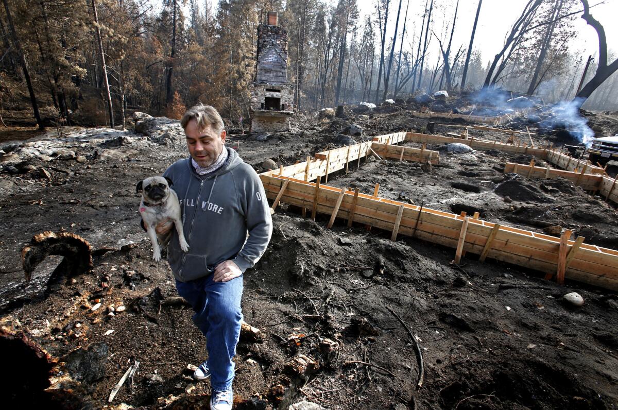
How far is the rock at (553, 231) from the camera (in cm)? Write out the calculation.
Edges: (542, 229), (562, 229)
True size ≈ 36.4 cm
Apparent size = 562 − 542 = 20 px
Focal length ≈ 290 px
Distance = focal length × true size / apparent size = 290 × 36.4 / 20 = 527.8 cm
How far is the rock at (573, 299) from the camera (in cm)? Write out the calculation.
Edges: (563, 295), (583, 305)
True size ≈ 27.0 cm
Apparent size = √((583 − 563)² + (305 − 295)²) = 22 px
Distance = focal length × true size / apparent size = 290 × 27.0 / 22 = 355.9 cm
